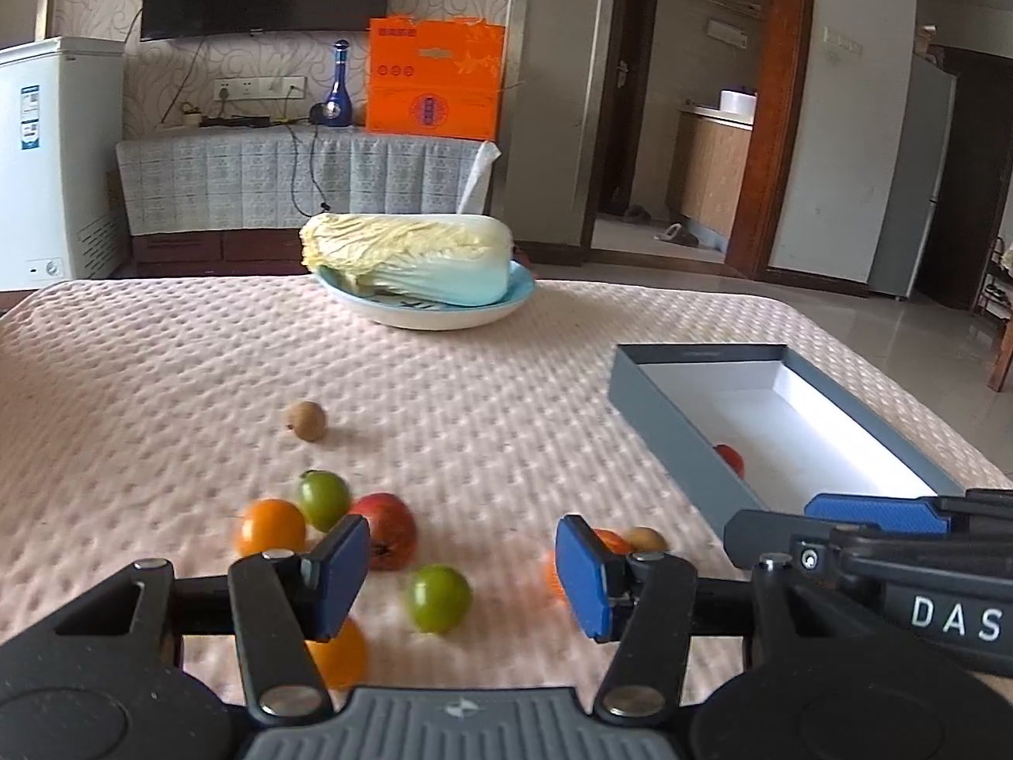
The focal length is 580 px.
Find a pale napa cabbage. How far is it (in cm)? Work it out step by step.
Position in the image: (433, 257)
Endpoints: (406, 215), (406, 295)
Apparent size = 295 - 215 = 80 px
Actual size ~ 7.2 cm
Distance = focal length * actual size / apparent size = 580 * 7.2 / 80 = 52.2 cm
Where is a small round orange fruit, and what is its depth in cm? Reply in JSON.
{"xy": [273, 524], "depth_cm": 24.1}
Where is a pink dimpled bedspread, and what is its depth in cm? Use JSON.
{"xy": [109, 426], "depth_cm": 32.6}
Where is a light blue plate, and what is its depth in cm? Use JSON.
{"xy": [407, 313], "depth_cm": 45.5}
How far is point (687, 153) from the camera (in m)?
3.216
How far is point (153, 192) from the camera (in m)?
1.600
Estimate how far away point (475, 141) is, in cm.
167.1
